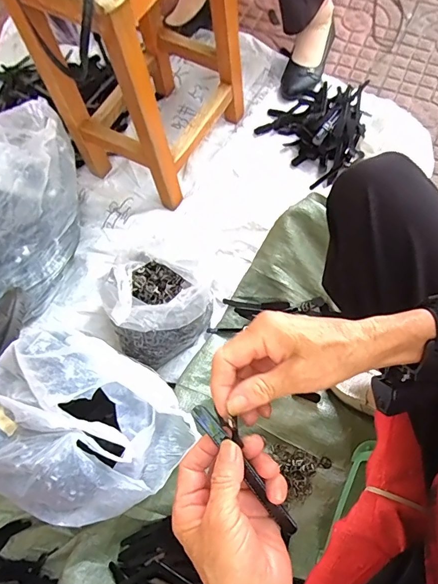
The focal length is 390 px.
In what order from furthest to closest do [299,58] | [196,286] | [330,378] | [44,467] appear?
[299,58] > [196,286] > [44,467] > [330,378]

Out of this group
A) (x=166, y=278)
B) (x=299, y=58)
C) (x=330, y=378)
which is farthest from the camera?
(x=299, y=58)

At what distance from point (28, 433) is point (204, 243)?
0.484 m

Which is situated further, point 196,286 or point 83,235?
point 83,235

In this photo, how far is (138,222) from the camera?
89.8cm

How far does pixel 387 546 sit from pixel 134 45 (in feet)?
2.461

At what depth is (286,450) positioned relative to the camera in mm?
644

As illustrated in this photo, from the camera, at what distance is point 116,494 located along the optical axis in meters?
0.516

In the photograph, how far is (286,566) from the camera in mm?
218

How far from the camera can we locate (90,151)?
91.9 cm

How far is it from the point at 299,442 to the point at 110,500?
12.74 inches

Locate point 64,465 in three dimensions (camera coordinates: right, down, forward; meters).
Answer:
(-0.211, 0.244, 0.522)

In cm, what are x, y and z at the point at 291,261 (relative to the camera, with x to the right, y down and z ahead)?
(13.6, -4.3, 74.1)

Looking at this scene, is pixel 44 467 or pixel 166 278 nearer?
pixel 44 467

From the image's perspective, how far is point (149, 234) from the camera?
2.831ft

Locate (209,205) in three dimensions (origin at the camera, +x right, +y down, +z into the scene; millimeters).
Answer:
(-13, -162, 893)

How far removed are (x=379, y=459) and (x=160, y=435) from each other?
1.082 ft

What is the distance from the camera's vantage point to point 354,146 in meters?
0.930

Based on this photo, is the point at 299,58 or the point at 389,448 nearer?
the point at 389,448

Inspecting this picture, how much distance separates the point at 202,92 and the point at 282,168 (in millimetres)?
302

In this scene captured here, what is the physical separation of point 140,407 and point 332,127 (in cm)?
71.0

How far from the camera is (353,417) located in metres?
0.658

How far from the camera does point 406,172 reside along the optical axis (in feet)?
1.320
